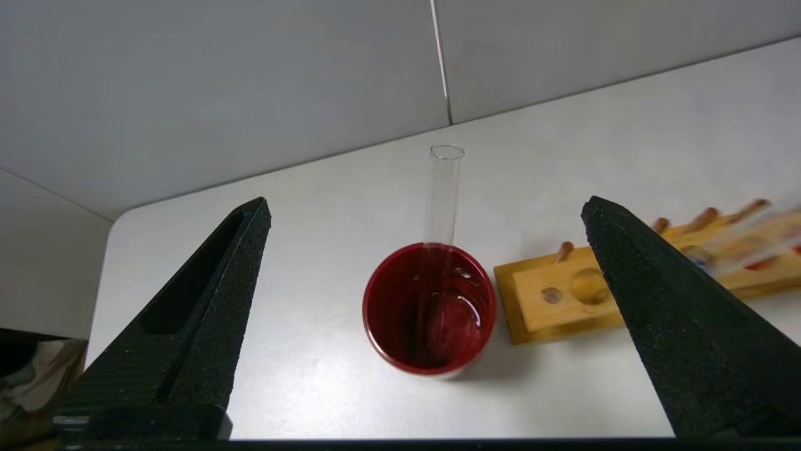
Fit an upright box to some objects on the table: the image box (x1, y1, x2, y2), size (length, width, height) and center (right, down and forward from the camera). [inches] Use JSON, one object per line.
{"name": "red cup", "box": [363, 243, 496, 376], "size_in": [3.2, 3.1, 3.5], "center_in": [1.0, 2.6, 11.5]}

